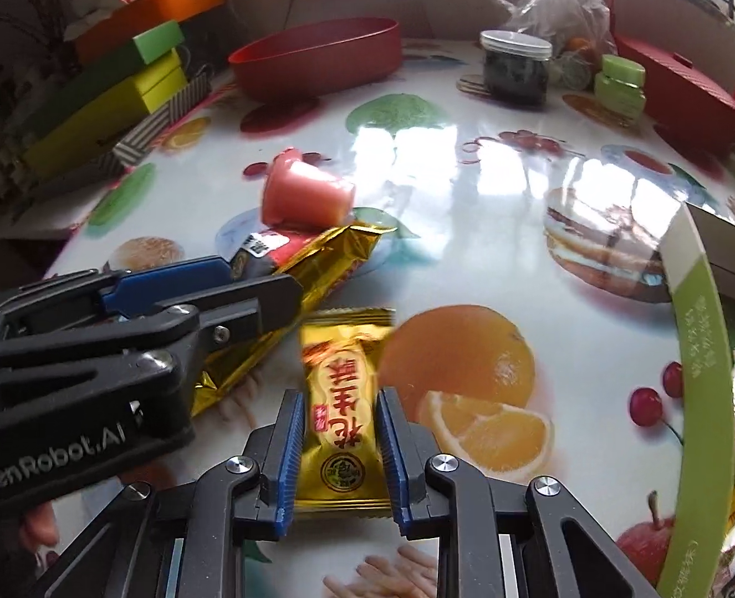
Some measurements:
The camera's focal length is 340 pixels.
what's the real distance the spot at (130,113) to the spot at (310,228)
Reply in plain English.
The distance from the spot at (130,113) to the spot at (310,228) is 0.374 m.
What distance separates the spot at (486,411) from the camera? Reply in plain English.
Judging by eye, the spot at (486,411) is 0.121 m from the camera.
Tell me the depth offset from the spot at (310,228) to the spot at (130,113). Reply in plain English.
From the camera, the spot at (130,113) is more distant than the spot at (310,228) by 0.144 m.
